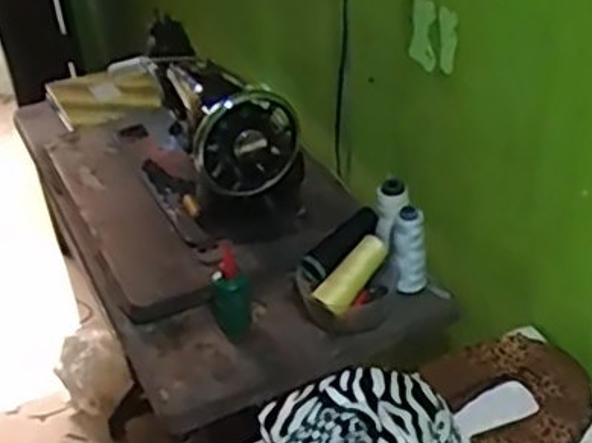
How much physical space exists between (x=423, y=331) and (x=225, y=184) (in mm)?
307

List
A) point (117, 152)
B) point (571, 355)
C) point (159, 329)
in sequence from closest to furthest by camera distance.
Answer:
point (571, 355) < point (159, 329) < point (117, 152)

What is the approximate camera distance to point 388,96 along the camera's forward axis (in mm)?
1173

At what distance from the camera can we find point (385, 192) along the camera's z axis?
105.1cm

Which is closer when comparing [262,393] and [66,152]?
[262,393]

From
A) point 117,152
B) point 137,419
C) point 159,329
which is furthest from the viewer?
point 137,419

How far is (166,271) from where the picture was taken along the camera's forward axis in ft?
3.623

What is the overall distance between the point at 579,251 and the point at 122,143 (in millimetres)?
792

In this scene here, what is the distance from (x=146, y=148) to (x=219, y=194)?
0.321 meters

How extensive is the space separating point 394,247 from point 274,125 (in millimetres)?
213

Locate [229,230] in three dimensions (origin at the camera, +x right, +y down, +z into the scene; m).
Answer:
(-0.092, 0.013, 1.168)

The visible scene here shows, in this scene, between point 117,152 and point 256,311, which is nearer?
point 256,311

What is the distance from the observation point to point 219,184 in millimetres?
1077

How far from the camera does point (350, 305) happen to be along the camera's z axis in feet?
3.339

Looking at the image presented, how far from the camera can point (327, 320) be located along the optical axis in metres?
1.021

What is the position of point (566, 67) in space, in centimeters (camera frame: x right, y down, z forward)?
(25.3, -14.4, 80.5)

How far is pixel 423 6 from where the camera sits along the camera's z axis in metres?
0.979

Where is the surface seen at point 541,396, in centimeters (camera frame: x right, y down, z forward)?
(25.6, 18.3, 88.9)

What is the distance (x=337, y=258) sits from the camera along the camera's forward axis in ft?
3.344

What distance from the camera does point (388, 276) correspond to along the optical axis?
1045mm

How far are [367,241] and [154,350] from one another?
28.7 centimetres

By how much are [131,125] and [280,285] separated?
475 mm

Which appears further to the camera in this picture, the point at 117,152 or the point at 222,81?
the point at 117,152
